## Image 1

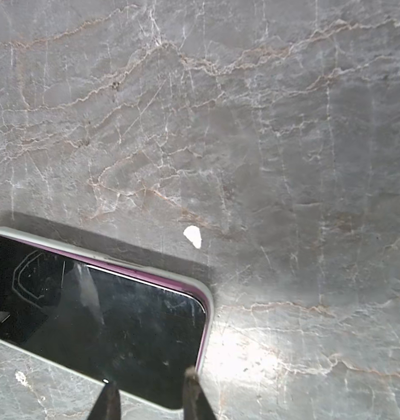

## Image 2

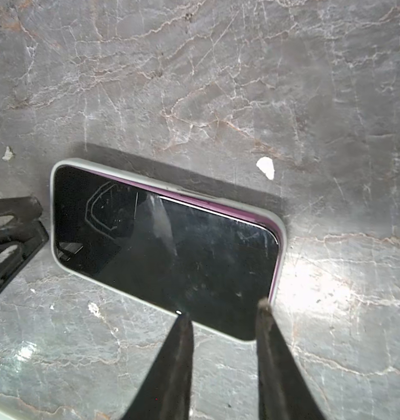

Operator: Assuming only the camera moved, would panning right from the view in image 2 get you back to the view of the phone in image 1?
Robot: Yes
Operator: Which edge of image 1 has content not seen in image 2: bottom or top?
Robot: Top
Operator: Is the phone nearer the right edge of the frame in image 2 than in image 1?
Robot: Yes
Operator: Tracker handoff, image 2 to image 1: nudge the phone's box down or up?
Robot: Down
